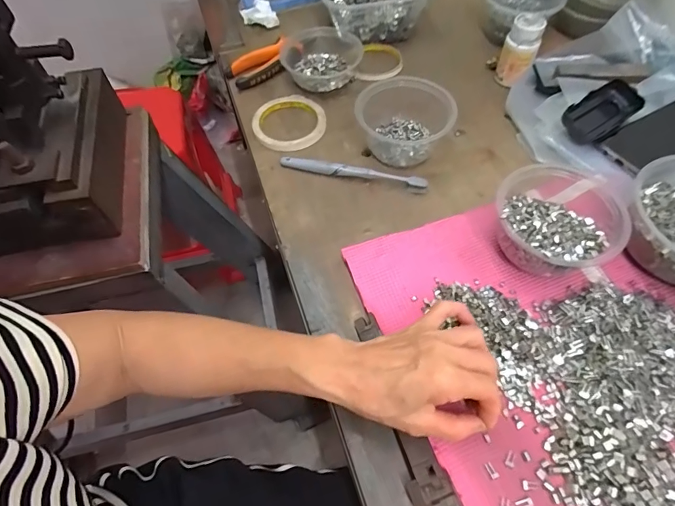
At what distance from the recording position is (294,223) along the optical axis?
467 mm

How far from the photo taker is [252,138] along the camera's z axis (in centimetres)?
52.5

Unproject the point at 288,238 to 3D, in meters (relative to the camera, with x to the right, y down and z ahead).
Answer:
(-0.055, -0.016, 0.459)

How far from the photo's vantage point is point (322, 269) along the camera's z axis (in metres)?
0.44

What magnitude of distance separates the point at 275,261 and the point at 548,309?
2.590 ft

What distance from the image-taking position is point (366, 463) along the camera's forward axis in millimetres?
340

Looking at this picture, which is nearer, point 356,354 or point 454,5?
point 356,354

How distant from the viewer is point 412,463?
0.31 m

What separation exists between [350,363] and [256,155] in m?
0.31

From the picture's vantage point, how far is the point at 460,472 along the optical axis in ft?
1.06

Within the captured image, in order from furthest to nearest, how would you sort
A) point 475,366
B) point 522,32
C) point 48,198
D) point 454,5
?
point 454,5, point 522,32, point 48,198, point 475,366

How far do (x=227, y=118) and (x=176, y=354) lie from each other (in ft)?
4.43

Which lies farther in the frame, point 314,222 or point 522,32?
point 522,32

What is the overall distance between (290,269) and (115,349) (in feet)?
0.60

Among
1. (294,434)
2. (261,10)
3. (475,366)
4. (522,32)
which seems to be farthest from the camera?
(294,434)

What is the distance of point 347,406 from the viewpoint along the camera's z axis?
306mm

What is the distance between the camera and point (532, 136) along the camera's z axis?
52.0 centimetres

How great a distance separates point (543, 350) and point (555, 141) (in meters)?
0.28

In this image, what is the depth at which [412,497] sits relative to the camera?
1.034 feet

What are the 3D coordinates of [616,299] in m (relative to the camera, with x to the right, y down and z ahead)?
(0.263, 0.044, 0.384)

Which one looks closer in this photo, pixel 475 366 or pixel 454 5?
pixel 475 366

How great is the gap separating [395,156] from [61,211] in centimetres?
38.9

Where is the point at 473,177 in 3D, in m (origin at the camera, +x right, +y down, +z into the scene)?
(0.165, -0.092, 0.494)
